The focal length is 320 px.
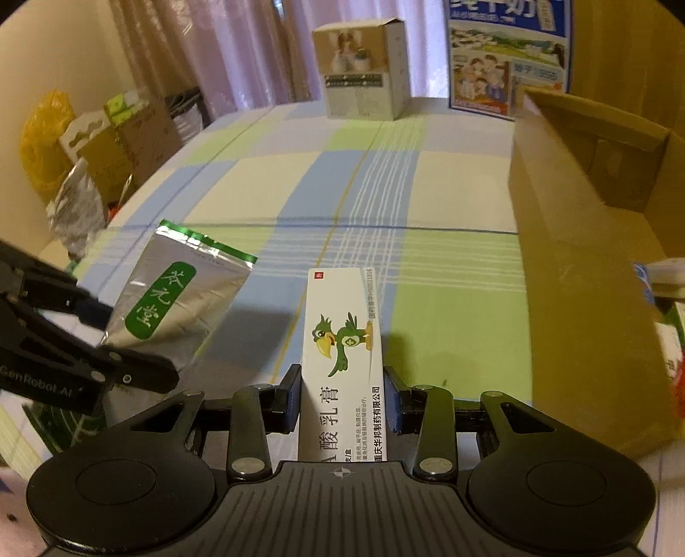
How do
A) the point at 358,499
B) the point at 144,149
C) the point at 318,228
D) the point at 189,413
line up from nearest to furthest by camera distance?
the point at 358,499
the point at 189,413
the point at 318,228
the point at 144,149

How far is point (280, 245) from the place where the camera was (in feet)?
1.052

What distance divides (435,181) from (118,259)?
43.2 cm

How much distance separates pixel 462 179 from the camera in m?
0.351

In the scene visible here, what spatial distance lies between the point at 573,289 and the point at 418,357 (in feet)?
0.382

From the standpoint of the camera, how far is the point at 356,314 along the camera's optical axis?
147 mm

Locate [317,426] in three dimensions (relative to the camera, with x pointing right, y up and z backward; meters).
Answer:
(-0.009, -0.051, -0.121)

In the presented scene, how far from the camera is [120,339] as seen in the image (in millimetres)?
148

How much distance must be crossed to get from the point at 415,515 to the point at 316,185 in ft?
1.267

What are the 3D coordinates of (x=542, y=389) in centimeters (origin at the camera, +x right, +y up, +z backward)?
(12.3, -5.6, -16.2)

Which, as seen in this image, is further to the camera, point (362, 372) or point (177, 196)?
point (177, 196)

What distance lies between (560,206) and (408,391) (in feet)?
0.470

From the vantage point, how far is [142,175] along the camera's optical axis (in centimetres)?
100.7

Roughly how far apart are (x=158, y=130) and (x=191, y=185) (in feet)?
3.165

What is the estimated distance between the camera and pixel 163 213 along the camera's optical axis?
420 mm

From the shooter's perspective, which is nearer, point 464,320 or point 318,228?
point 464,320

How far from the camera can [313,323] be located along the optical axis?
145mm

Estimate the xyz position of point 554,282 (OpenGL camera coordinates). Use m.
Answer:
(0.129, 0.009, -0.163)

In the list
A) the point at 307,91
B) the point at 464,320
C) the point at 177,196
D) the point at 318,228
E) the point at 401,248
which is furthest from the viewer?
the point at 307,91

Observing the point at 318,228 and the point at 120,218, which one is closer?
the point at 318,228

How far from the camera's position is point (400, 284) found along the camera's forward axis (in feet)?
0.866

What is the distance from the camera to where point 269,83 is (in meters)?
1.268

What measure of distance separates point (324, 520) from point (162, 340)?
0.521 ft
